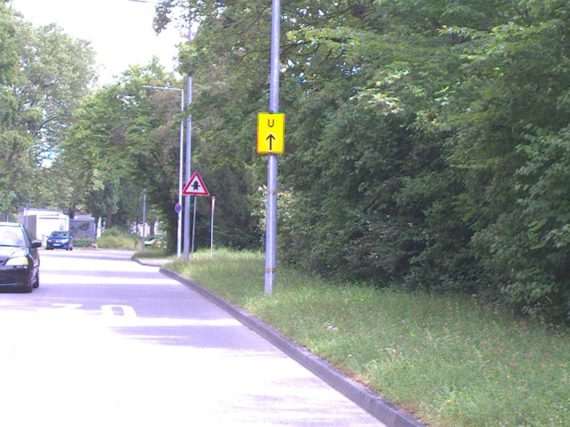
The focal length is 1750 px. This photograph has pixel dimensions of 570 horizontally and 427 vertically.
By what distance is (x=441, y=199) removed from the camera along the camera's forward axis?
2608cm

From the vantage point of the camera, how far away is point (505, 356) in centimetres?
1422

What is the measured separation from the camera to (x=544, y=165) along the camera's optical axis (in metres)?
17.1

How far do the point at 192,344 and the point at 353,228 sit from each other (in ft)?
26.2

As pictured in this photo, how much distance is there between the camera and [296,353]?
1930 cm

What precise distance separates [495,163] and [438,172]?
16.0 ft

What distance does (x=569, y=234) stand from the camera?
16386 mm

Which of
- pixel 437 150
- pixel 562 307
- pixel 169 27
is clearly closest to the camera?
pixel 562 307

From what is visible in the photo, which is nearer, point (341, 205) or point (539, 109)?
point (539, 109)

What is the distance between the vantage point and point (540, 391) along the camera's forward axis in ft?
38.0

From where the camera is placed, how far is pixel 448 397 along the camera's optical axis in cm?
1220

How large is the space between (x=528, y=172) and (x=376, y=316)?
2719 millimetres

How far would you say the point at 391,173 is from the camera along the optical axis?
90.0ft

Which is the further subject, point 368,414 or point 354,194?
point 354,194

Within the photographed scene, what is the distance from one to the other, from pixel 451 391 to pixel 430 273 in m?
13.9

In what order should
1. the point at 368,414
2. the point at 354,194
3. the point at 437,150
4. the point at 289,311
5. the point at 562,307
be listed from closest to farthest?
the point at 368,414, the point at 562,307, the point at 289,311, the point at 437,150, the point at 354,194

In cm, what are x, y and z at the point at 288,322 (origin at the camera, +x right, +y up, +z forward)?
(4, -137, 2206)

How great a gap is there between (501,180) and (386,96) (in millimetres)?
4138

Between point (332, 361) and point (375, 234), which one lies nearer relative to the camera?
point (332, 361)

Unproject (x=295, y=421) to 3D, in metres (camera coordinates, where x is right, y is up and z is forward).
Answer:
(0.08, -1.51, 12.77)

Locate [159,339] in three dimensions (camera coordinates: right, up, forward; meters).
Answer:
(-1.53, -1.53, 21.46)

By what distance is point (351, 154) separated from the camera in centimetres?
2703

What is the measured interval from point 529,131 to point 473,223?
21.0 feet
